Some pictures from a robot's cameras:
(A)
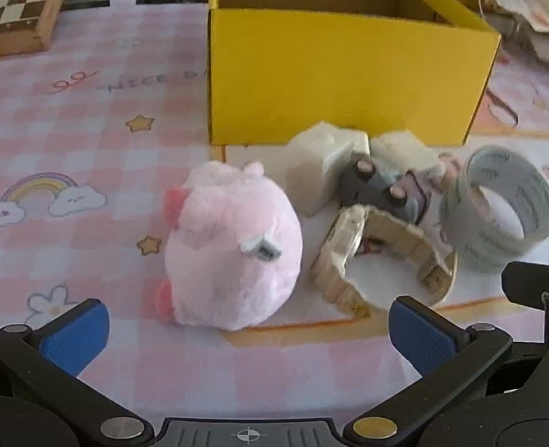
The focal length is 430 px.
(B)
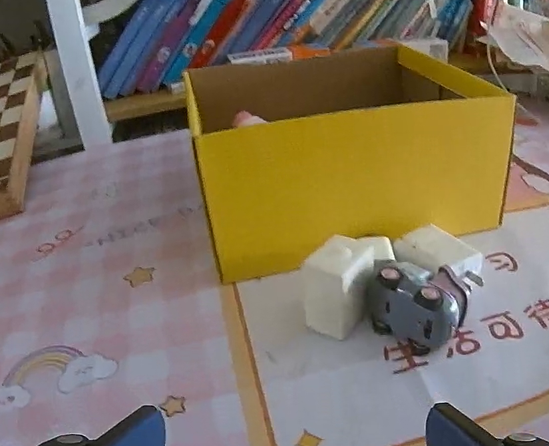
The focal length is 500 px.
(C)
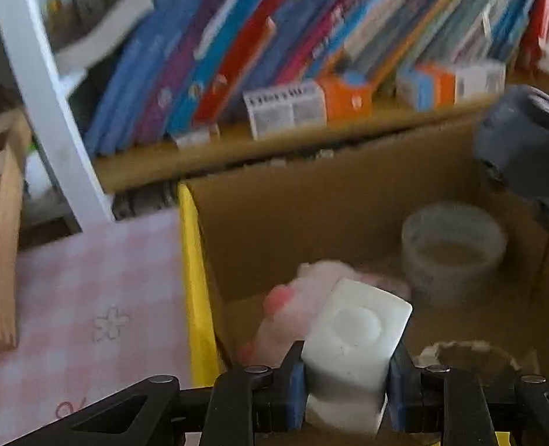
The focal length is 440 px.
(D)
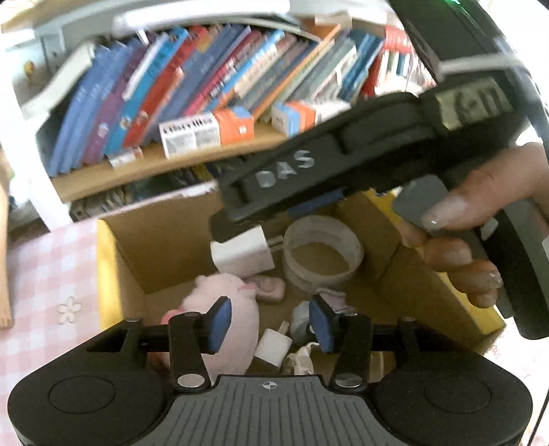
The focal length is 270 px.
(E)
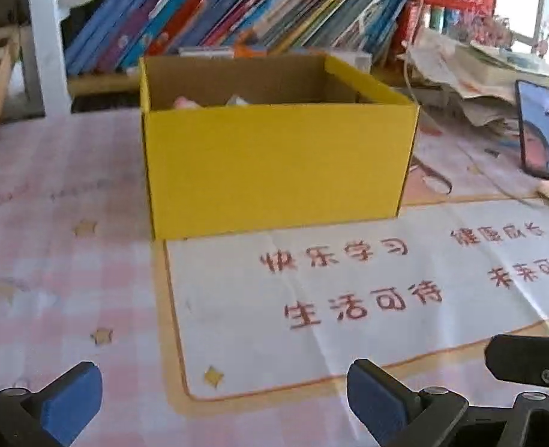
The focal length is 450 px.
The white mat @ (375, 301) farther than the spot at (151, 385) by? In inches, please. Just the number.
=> 3.2
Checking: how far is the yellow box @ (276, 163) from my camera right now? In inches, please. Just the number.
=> 14.4
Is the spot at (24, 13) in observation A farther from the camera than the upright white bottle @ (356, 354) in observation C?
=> yes
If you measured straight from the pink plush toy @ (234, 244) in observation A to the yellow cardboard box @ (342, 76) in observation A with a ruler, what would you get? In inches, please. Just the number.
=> 7.3
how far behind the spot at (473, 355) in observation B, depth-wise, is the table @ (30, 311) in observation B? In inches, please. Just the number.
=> 3.4
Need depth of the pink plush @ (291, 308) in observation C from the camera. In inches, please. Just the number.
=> 9.1
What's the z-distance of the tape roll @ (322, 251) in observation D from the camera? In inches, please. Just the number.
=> 11.8
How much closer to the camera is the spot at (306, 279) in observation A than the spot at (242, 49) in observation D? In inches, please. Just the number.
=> 3.6
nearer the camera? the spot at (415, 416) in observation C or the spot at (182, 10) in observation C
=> spot at (415, 416) in observation C
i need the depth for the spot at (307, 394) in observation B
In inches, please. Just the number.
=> 10.6
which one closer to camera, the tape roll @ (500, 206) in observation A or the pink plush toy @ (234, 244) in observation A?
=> pink plush toy
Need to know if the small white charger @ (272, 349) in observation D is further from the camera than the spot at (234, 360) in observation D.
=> yes
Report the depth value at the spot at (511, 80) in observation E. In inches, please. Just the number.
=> 24.7
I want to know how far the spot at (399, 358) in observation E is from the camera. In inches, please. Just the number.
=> 11.3
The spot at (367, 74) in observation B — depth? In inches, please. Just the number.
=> 20.4
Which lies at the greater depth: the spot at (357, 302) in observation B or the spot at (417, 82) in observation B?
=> spot at (417, 82) in observation B
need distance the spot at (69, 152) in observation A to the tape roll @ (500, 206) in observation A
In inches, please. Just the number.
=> 14.4
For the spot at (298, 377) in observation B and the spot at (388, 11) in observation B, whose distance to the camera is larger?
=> spot at (388, 11) in observation B
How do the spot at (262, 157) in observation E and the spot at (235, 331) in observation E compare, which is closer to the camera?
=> spot at (235, 331) in observation E
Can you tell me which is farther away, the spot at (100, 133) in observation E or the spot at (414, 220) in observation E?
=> spot at (100, 133) in observation E
